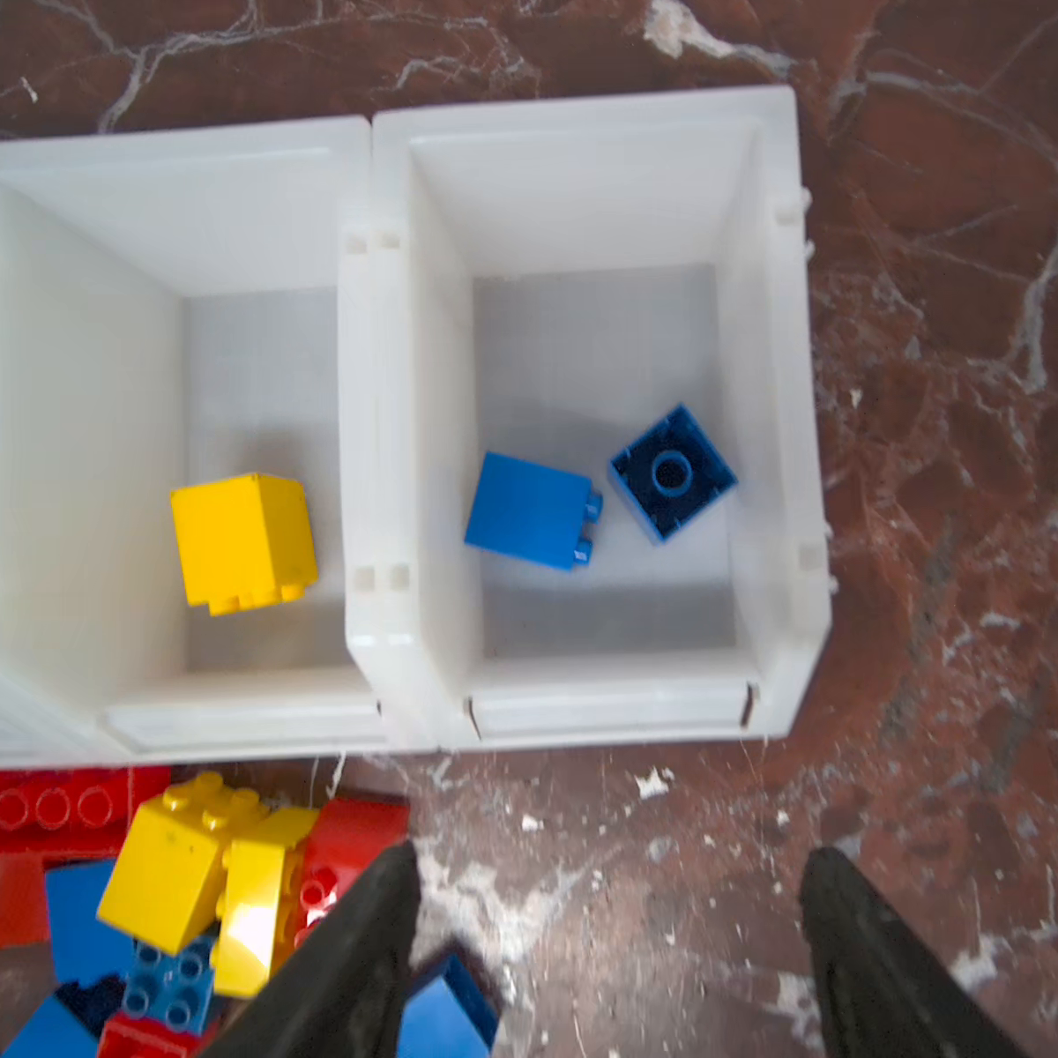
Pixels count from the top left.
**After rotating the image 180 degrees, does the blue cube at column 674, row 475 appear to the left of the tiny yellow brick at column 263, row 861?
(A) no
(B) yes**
(B) yes

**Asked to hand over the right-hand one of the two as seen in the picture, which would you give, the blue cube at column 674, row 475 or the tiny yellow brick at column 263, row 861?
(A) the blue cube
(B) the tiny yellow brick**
(A) the blue cube

